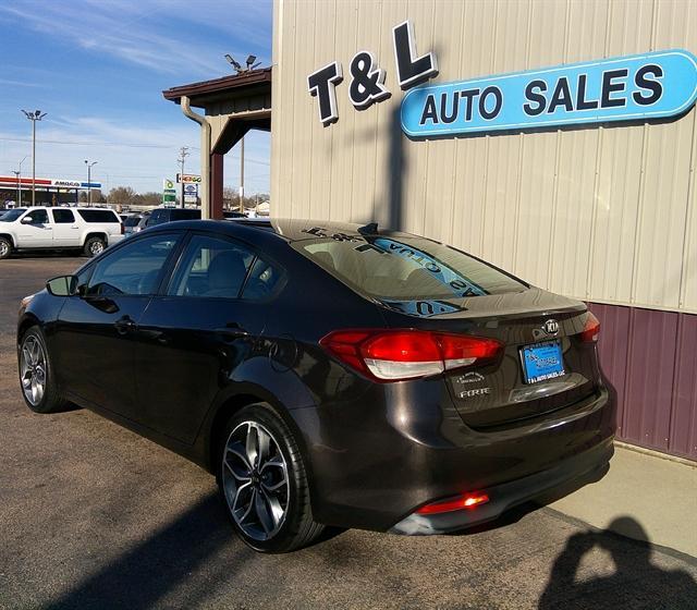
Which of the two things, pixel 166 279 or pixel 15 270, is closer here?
pixel 166 279

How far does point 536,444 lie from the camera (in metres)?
2.93

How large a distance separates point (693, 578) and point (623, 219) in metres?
2.57

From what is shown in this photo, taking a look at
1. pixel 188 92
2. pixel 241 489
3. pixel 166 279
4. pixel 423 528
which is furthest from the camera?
pixel 188 92

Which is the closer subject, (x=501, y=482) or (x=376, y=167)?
(x=501, y=482)

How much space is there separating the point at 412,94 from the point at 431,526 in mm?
4326

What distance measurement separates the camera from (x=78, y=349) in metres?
4.57

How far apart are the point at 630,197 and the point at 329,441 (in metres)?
3.12

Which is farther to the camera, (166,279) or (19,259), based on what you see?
(19,259)

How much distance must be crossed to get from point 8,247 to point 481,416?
23.3m

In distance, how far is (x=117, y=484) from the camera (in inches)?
156

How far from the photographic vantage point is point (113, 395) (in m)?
4.24

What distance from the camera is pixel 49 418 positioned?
5.12 metres

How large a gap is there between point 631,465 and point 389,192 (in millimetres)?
3201

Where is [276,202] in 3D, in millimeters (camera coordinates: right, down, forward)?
(-809, -1150, 7648)

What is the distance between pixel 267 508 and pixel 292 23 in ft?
18.4

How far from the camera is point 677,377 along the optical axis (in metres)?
4.56

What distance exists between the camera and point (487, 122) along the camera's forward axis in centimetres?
554

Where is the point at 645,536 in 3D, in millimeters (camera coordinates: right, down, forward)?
(1523, 1188, 3514)

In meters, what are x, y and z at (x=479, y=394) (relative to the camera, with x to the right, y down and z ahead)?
(0.54, 0.37, 2.82)

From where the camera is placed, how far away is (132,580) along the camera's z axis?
9.70 feet

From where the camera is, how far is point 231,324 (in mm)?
3377

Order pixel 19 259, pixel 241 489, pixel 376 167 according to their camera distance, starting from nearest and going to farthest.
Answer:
pixel 241 489
pixel 376 167
pixel 19 259
